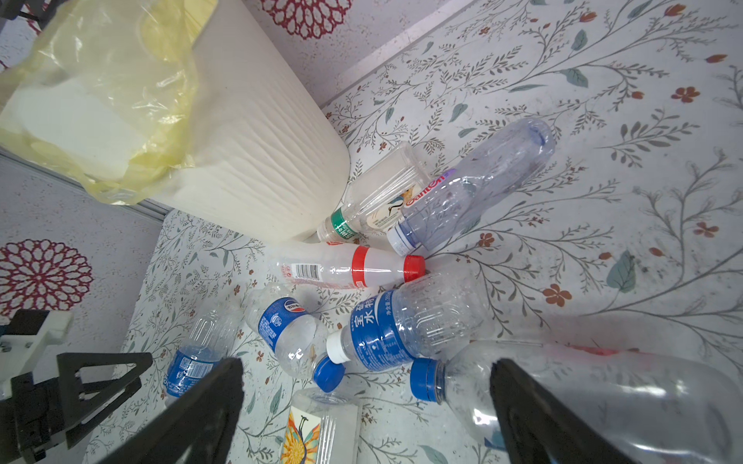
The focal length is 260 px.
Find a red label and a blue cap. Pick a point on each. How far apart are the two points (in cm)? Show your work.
Red label: pixel (360, 255), depth ≈ 29.5 cm
Blue cap: pixel (329, 371), depth ≈ 26.9 cm
Difference across the image ≈ 11.5 cm
Depth difference = 29.5 - 26.9 = 2.6 cm
Distance = √(difference across the image² + depth difference²) = √(11.5² + 2.6²) = 11.8 cm
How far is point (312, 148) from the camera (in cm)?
34.8
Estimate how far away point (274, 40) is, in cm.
49.5
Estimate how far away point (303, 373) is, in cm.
28.0
